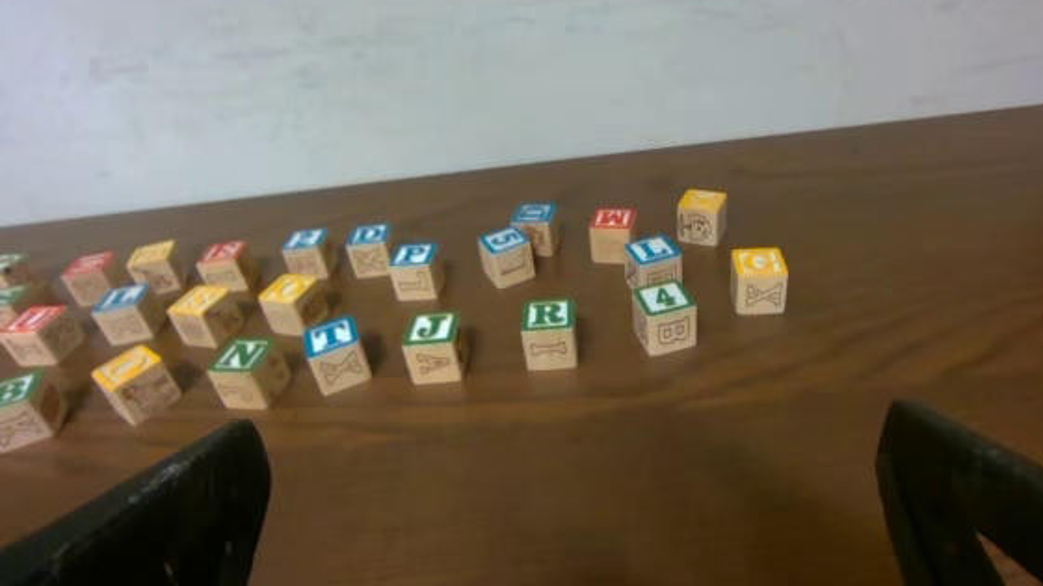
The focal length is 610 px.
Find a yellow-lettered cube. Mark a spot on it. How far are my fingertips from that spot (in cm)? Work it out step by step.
Where the fingertips would meet: pixel (557, 470), depth ≈ 9.5 cm
Yellow-lettered cube: pixel (294, 306), depth ≈ 39.7 cm
Ahead = object depth - fingertip depth = 39.7 - 9.5 = 30.2 cm
Right of the fingertips ≈ -17.4 cm
Down from the fingertips ≈ 0.3 cm
Straight-line distance = √(ahead² + right² + down²) = √(30.2² + (-17.4)² + 0.3²) = 34.9 cm
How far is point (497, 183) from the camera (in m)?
0.59
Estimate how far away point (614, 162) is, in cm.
60.1
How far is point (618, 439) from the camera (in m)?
0.31
